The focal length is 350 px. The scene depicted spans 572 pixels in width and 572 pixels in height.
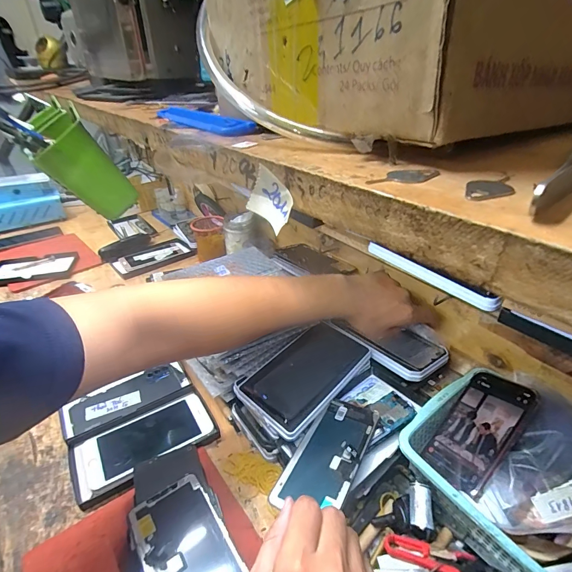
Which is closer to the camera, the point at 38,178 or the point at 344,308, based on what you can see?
the point at 344,308

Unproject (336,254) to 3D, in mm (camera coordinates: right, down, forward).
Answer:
(93, -58, 647)

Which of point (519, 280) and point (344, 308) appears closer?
point (519, 280)

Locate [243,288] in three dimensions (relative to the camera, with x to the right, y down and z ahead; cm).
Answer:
(-4.7, 0.3, 38.3)

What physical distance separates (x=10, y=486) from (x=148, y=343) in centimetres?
29.4

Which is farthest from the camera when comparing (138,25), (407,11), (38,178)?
(38,178)

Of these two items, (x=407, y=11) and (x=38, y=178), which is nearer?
(x=407, y=11)

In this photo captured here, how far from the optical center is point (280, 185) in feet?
0.507

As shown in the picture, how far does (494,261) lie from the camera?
0.308 feet

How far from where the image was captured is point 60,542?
37.1 cm

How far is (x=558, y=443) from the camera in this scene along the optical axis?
14.22 inches

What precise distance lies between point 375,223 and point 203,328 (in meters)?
0.266

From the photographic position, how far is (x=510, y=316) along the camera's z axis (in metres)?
0.353

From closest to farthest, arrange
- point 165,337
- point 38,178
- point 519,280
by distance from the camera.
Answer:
1. point 519,280
2. point 165,337
3. point 38,178

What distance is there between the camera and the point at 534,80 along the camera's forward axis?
147 millimetres

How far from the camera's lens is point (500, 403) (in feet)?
1.326

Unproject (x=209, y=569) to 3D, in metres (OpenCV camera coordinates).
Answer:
(-0.067, 0.249, 0.310)

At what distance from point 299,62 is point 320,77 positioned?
15 millimetres

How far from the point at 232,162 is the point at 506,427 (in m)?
0.401

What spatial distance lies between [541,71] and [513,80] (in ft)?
0.072

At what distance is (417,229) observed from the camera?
0.357 feet

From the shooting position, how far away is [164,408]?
0.510 metres

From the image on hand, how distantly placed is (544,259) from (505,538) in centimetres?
35.4
